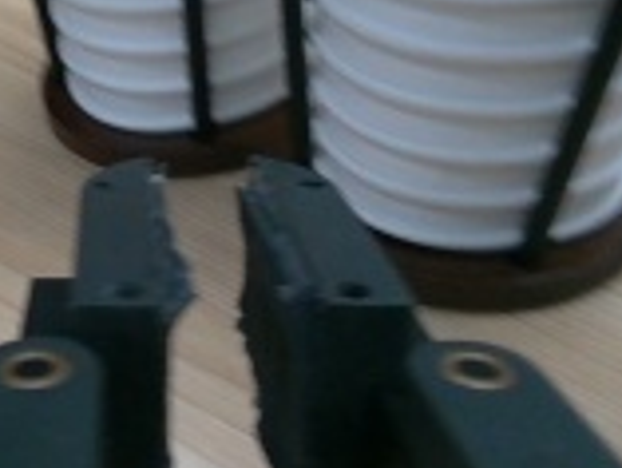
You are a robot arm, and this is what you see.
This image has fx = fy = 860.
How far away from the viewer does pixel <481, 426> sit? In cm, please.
~6.9 centimetres.

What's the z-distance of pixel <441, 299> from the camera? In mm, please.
~234 millimetres.

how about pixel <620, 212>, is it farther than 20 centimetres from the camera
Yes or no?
Yes.

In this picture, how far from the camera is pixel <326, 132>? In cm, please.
~23.8 centimetres.

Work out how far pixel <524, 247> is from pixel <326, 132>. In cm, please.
~5.7 centimetres.

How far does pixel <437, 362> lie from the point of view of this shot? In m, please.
~0.077 metres.

